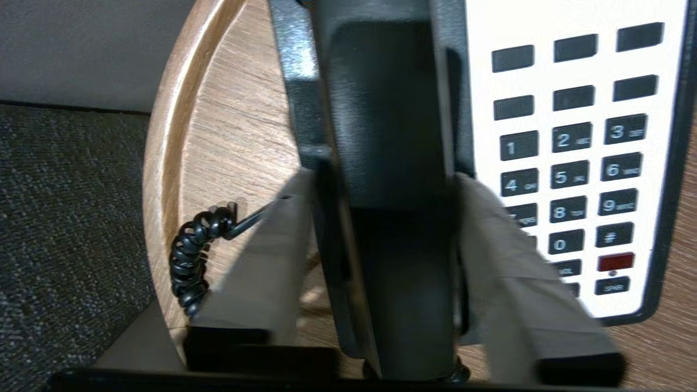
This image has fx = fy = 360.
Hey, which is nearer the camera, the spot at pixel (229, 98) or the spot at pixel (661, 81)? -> spot at pixel (661, 81)
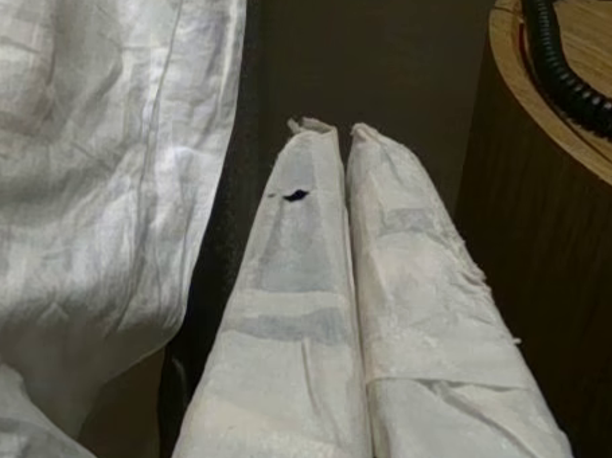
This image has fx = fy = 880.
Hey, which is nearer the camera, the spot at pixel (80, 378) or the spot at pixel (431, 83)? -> spot at pixel (80, 378)
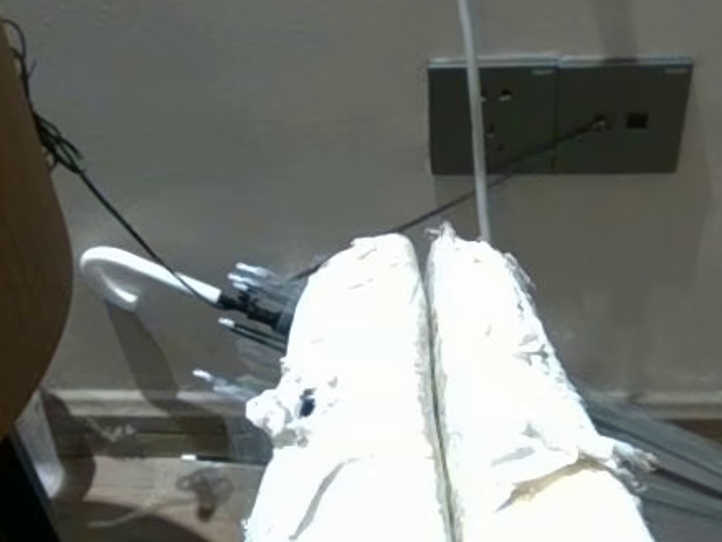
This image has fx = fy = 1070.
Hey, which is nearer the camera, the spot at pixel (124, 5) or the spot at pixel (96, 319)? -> spot at pixel (124, 5)
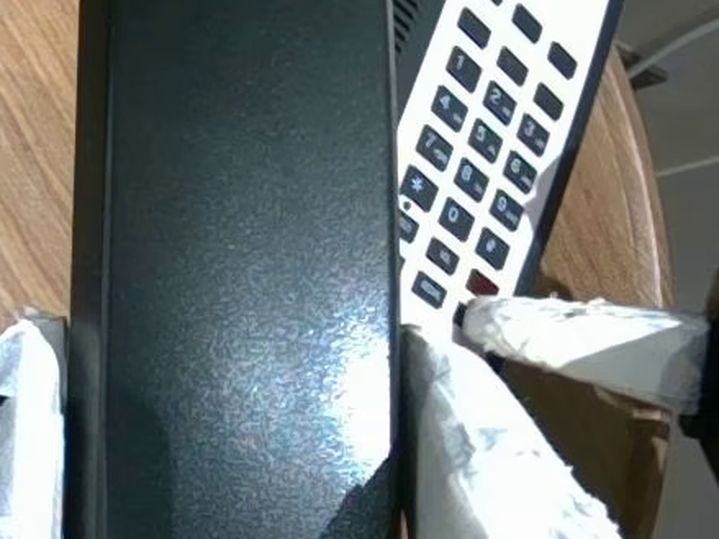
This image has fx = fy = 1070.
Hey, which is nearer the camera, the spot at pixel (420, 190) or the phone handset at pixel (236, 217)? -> phone handset at pixel (236, 217)
